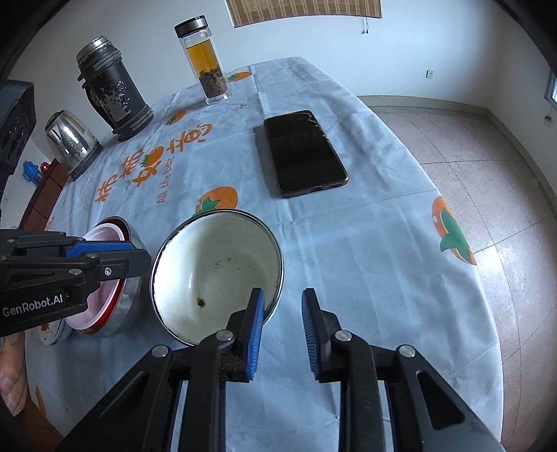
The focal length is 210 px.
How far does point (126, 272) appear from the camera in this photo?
116 mm

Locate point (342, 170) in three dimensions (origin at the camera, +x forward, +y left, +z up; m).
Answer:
(0.221, -0.068, 0.076)

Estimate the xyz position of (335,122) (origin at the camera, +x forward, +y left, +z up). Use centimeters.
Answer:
(27.7, -8.2, 17.3)

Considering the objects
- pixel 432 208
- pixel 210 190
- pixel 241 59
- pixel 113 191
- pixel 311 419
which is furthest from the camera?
pixel 241 59

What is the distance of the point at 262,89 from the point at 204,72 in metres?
0.137

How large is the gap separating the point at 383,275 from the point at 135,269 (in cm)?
19.7

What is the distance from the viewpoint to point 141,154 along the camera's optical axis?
0.352 m

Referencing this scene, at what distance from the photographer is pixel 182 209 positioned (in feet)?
0.804

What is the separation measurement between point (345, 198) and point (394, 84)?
218.8 cm

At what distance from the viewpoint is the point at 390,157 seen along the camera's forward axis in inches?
8.92

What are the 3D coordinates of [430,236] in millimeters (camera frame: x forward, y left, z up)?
(172, -146, 3)

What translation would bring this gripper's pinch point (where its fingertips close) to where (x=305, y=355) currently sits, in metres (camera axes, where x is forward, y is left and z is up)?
(0.020, -0.018, -0.054)

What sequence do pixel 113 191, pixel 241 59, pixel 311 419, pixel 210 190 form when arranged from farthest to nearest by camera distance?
pixel 241 59
pixel 113 191
pixel 210 190
pixel 311 419

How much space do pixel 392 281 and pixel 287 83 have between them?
17.67 inches

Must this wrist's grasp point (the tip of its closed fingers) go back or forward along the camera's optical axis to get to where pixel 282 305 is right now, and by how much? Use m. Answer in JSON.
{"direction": "forward", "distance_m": 0.043}

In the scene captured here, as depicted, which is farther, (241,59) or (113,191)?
(241,59)

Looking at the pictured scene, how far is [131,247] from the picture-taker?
0.465 ft

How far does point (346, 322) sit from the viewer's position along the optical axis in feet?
0.511

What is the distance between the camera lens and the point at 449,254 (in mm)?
159

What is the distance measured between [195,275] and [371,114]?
33.4 centimetres

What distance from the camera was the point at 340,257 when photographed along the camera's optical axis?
18.3cm

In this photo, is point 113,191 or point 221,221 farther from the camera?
point 113,191

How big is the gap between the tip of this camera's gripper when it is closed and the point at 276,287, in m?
0.008

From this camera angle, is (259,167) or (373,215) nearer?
(373,215)

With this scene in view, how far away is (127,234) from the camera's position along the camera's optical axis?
0.534ft

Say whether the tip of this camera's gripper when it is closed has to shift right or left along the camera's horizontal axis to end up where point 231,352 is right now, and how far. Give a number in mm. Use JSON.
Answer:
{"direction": "left", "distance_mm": 20}

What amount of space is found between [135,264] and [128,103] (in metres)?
0.531
